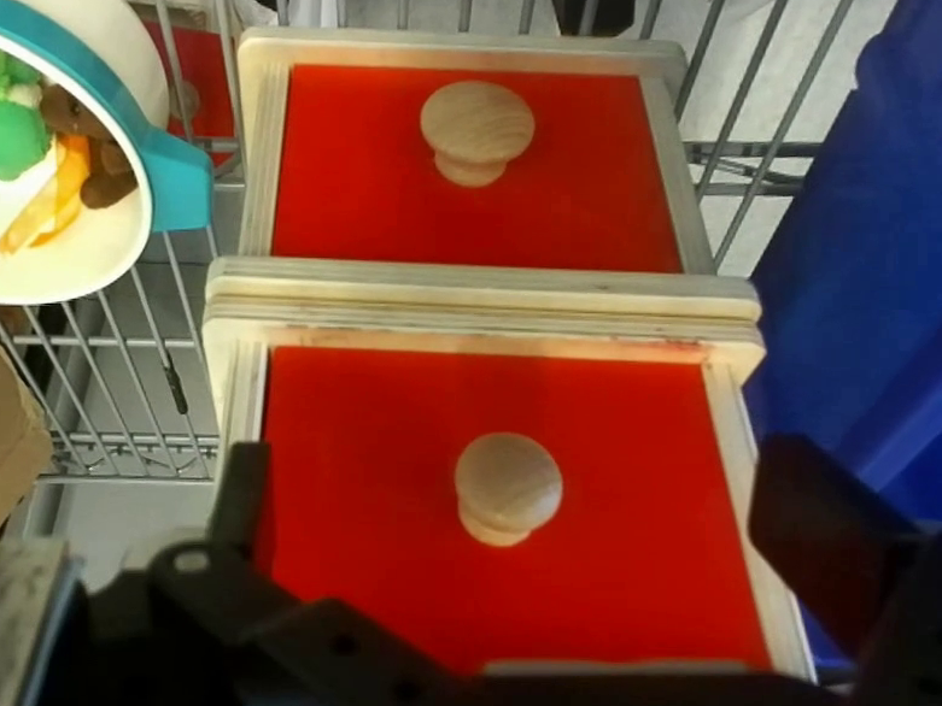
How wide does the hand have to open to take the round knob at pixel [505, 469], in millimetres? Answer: That'd be about 23 millimetres.
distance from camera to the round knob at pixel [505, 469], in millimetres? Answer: That's 195 millimetres.
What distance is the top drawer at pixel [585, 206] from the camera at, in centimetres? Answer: Roughly 25.6 centimetres.
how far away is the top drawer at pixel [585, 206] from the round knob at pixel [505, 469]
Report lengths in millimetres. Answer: It comes to 98 millimetres.
